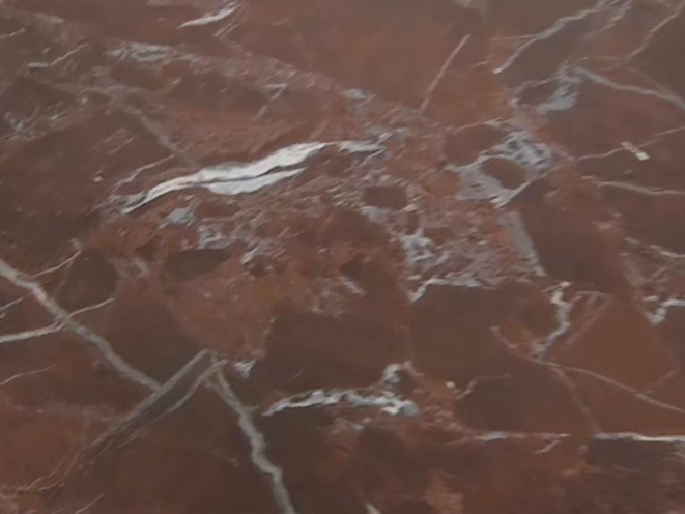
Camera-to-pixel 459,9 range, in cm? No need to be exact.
Pixel 459,9 has a depth from the camera of 39 cm.
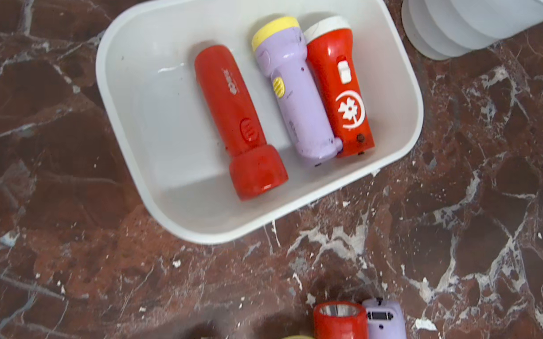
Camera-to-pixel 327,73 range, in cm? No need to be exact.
Pixel 327,73 has a depth from the camera of 29 cm.
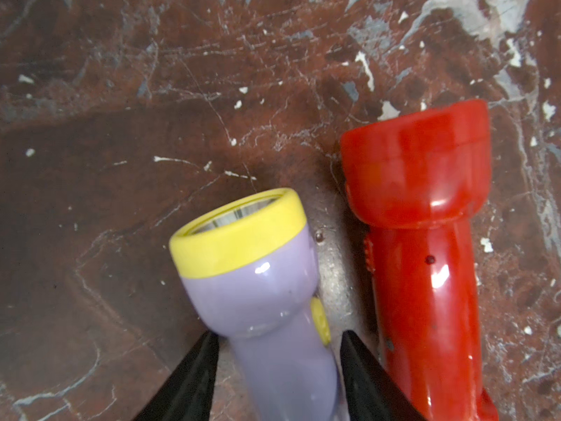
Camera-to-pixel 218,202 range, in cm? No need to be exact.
Pixel 218,202 has a depth from the camera of 10 cm.
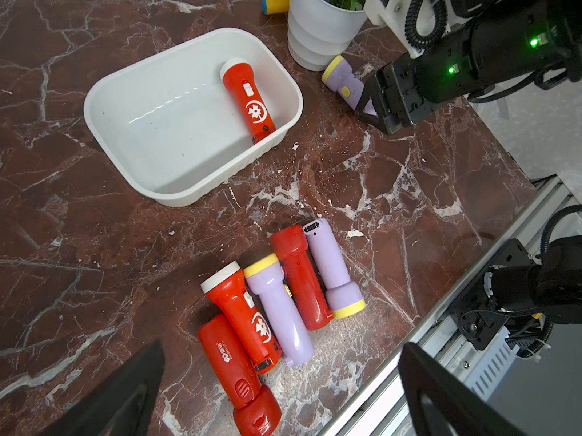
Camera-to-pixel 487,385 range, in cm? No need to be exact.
Pixel 487,385 has a depth from the camera of 37 cm.
